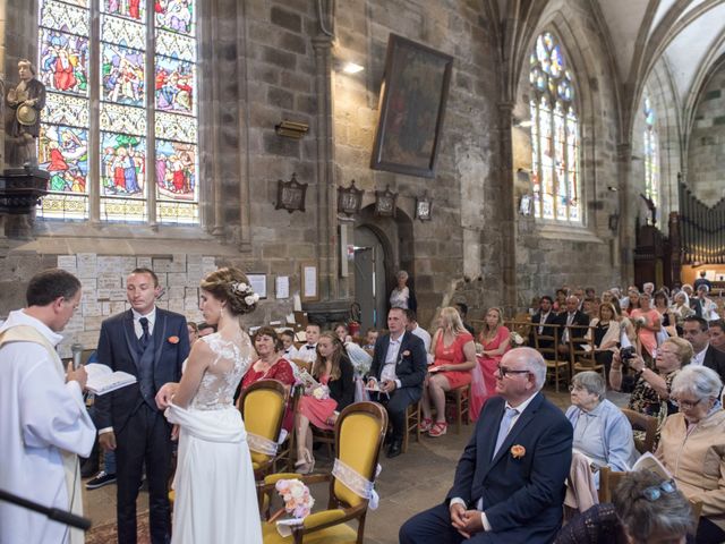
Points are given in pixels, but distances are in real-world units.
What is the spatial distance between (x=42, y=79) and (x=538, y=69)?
445 inches

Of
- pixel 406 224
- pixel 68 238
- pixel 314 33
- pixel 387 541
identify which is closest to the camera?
pixel 387 541

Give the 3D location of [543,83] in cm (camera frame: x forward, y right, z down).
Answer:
(1462, 439, -459)

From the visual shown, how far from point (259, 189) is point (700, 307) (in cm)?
737

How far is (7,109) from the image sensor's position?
6.27 meters

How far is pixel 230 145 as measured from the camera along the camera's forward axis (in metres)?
8.24

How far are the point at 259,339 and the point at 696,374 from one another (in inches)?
131

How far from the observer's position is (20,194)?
6066 millimetres

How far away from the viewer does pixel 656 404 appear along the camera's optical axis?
4.27m

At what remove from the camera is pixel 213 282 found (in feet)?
9.05

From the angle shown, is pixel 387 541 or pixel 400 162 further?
pixel 400 162

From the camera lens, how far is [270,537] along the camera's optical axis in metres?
2.93

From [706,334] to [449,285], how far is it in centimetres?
662

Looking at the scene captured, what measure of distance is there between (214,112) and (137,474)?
19.3 ft

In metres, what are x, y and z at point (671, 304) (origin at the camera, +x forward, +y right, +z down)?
(10.57, 5.43, 0.57)

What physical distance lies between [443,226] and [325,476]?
28.5ft

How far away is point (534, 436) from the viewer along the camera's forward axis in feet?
9.22

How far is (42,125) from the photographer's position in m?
6.82

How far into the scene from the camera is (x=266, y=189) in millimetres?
8445

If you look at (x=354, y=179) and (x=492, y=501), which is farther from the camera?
(x=354, y=179)

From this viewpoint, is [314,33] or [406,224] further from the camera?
[406,224]

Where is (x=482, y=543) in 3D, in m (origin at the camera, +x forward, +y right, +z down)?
(2.73, 0.54, 1.23)

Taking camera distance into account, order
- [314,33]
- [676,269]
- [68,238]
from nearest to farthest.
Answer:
[68,238] < [314,33] < [676,269]
